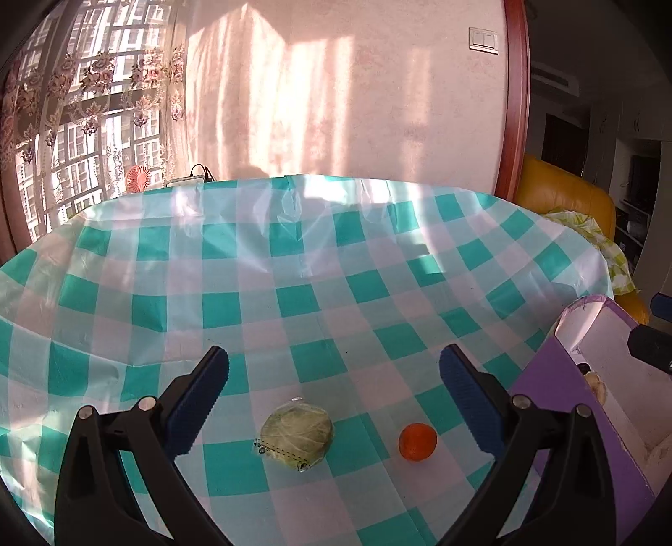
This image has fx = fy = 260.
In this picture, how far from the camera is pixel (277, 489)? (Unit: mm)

159mm.

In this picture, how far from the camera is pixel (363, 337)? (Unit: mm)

329mm.

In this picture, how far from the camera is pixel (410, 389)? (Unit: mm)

260mm.

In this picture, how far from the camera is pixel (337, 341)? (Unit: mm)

321mm.

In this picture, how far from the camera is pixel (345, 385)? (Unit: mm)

265mm.

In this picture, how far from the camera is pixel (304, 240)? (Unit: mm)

421mm.

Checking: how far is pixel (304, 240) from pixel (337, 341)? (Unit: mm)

180mm.

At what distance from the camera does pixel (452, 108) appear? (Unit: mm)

575mm.

